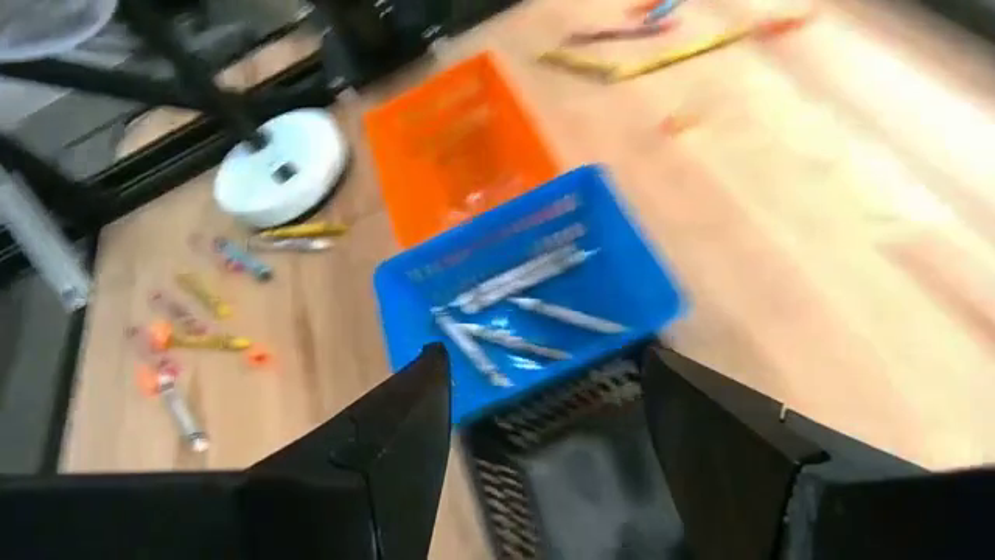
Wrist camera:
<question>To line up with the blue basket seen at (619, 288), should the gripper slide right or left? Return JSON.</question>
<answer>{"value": "right"}</answer>
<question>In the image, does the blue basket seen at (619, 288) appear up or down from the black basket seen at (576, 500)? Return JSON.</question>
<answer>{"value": "up"}</answer>
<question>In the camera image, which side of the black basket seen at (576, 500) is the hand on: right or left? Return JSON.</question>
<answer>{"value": "left"}</answer>
